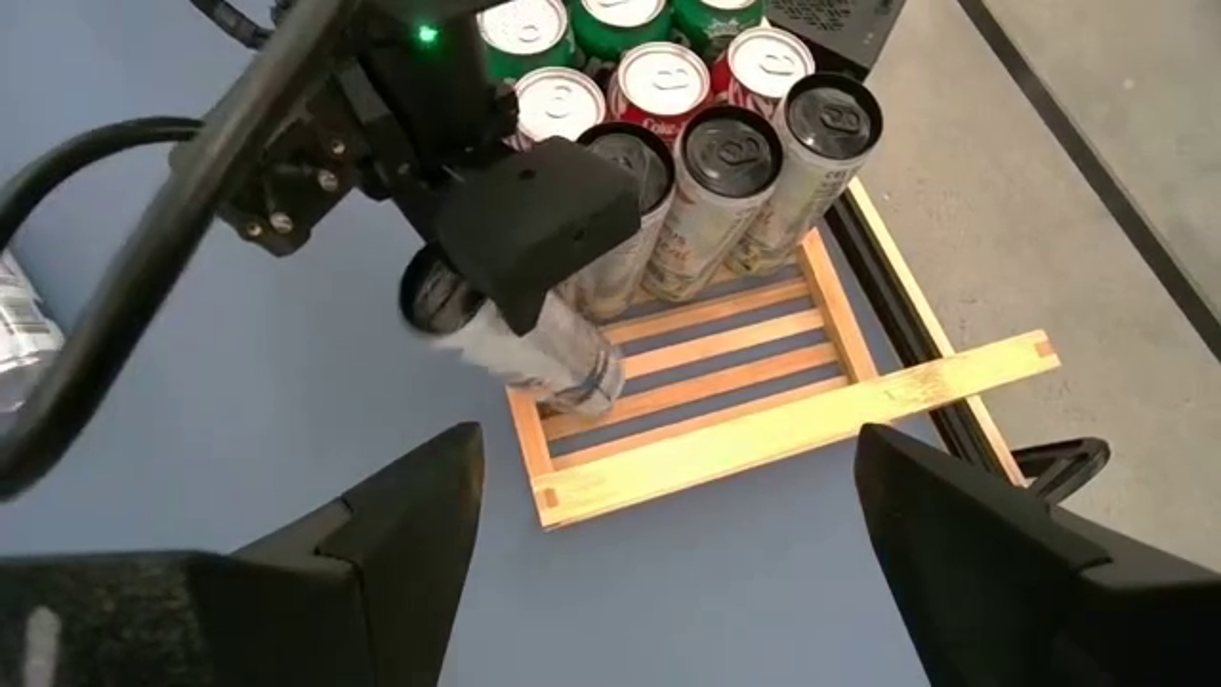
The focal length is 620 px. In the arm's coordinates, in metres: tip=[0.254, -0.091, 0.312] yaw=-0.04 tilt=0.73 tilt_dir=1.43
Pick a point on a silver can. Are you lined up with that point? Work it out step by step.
Silver can: at (561, 363)
Spot straight below the gripper: (589, 548)
Gap right in the image ≈ -0.022 m
Gap up in the image ≈ 0.091 m
Image right, in the arm's axes = (cos(yaw), sin(yaw)) = (cos(-0.04), sin(-0.04)) = (0.999, -0.040)
Image up, in the arm's axes = (-sin(yaw), cos(yaw)) = (0.040, 0.999)
Move = gap right * image right + gap up * image up = -0.022 * (0.999, -0.040) + 0.091 * (0.040, 0.999) = (-0.018, 0.092) m
Goal = tip + move = (0.254, -0.091) + (-0.018, 0.092) = (0.236, 0.001) m
Length of the move = sqrt((-0.018)^2 + 0.092^2) = 0.094 m
Lined up (within 0.02 m)? 0.094 >= 0.02, so no
